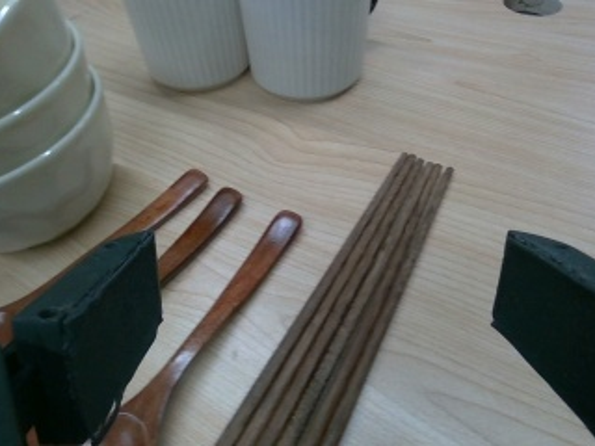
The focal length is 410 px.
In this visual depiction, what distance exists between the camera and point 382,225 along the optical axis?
212 mm

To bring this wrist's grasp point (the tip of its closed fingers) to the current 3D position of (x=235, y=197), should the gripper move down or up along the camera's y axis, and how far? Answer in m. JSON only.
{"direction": "up", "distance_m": 0.020}

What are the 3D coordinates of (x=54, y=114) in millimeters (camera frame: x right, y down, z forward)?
(-101, -45, 165)

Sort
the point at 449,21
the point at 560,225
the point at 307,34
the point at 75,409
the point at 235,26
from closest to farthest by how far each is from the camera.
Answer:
the point at 75,409, the point at 560,225, the point at 307,34, the point at 235,26, the point at 449,21

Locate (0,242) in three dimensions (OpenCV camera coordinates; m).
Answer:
(-0.139, 0.009, 0.186)

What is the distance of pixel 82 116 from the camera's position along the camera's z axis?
0.598 ft

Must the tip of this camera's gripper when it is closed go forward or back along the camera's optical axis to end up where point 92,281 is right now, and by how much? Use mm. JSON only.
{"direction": "back", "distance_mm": 42}

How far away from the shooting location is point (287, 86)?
27.8cm

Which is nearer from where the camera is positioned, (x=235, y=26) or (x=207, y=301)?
(x=207, y=301)

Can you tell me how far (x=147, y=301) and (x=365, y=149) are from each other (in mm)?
195

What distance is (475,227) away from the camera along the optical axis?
21.3 centimetres

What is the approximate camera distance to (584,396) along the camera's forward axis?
2.85 inches

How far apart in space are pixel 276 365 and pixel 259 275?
1.74 inches

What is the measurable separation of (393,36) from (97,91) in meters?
0.252

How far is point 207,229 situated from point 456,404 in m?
0.140

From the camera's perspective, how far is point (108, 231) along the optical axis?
0.731 feet

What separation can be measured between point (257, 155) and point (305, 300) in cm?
10.7

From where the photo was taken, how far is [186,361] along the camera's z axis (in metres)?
0.172

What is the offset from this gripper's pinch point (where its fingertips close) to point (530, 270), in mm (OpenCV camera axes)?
(41, 3, -29)

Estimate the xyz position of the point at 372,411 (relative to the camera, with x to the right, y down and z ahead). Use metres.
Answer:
(0.030, 0.074, 0.159)

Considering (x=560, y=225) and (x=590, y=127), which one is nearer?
(x=560, y=225)

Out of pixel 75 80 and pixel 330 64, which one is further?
pixel 330 64

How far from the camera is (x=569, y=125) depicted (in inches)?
10.28

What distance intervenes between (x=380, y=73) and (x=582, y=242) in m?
0.181

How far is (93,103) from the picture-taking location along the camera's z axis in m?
0.190

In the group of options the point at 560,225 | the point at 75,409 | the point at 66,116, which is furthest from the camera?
the point at 560,225

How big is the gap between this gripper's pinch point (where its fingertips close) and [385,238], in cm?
10.3
